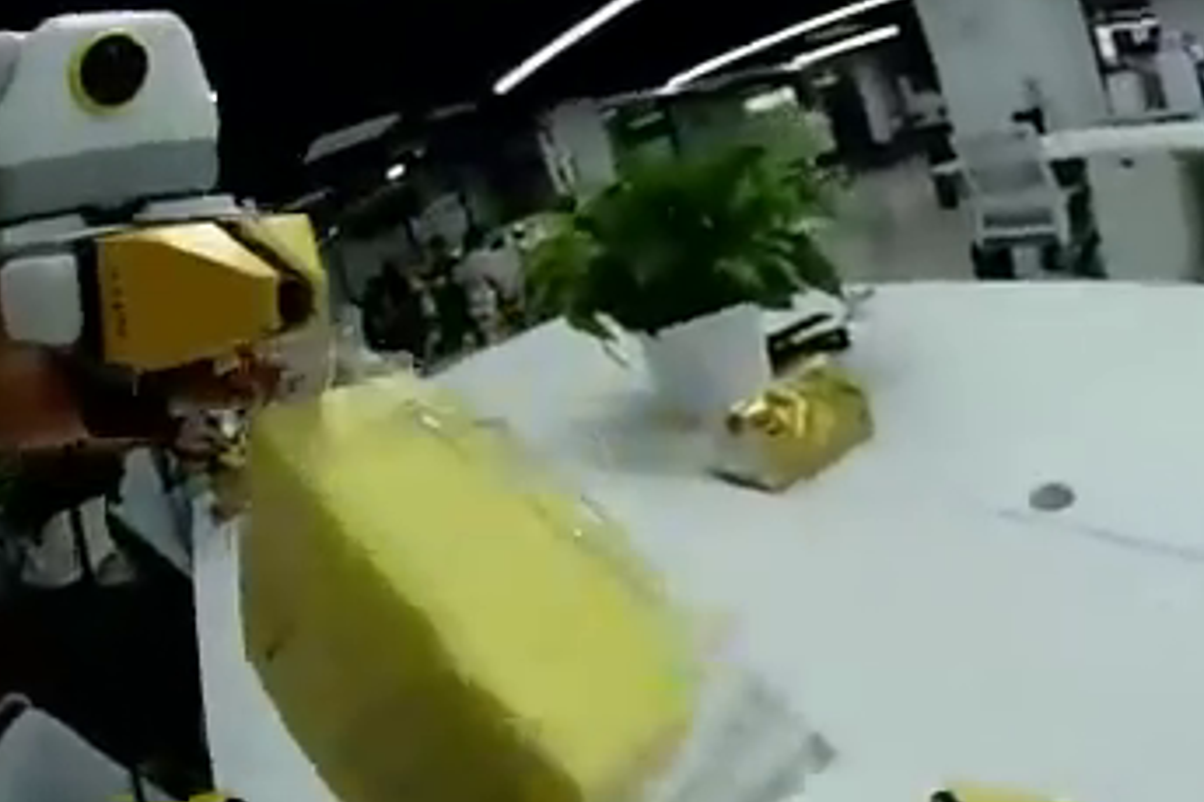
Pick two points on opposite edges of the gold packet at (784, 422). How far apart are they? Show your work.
Real span: about 8.6 cm
Edges: (767, 394), (817, 475)
Span in pixels = sqrt((817 - 767)^2 + (475 - 394)^2) = 95 px
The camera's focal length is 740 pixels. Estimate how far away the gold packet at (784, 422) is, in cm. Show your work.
Depth = focal length * real span / span in pixels = 740 * 8.6 / 95 = 67.0 cm
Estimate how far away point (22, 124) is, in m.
0.148
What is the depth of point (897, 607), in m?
0.442
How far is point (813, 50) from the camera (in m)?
4.821
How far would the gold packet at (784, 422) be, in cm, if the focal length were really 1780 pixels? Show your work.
Depth = focal length * real span / span in pixels = 1780 * 8.6 / 95 = 161.1 cm
